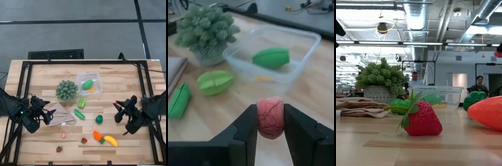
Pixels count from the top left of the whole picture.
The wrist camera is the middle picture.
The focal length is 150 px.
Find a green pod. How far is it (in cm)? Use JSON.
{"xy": [271, 58], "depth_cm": 34.4}
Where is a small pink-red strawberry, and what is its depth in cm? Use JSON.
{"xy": [270, 117], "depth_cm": 9.6}
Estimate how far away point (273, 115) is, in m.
0.097
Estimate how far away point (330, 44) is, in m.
0.430
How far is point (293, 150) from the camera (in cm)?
8.4
